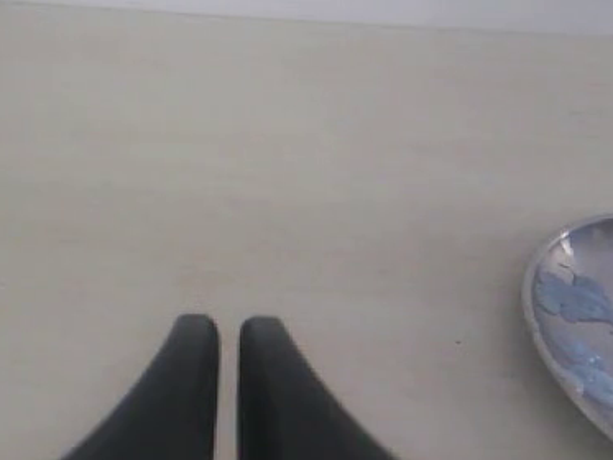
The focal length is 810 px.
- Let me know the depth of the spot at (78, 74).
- approx. 57.0 centimetres
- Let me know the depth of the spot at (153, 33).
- approx. 63.7 centimetres
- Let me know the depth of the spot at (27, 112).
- approx. 51.9 centimetres
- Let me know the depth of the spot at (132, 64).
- approx. 58.8 centimetres
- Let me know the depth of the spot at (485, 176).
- approx. 49.5 centimetres
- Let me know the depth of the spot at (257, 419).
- approx. 8.8 centimetres
